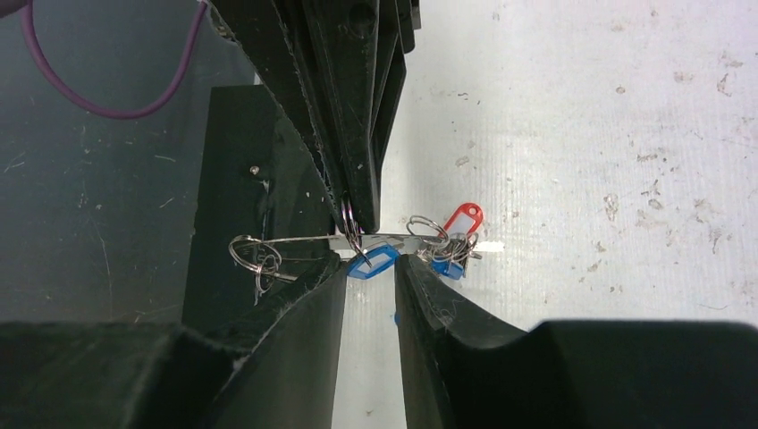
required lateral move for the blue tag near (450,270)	right
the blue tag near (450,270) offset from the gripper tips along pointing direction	8 centimeters
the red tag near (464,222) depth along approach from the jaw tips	12 centimeters
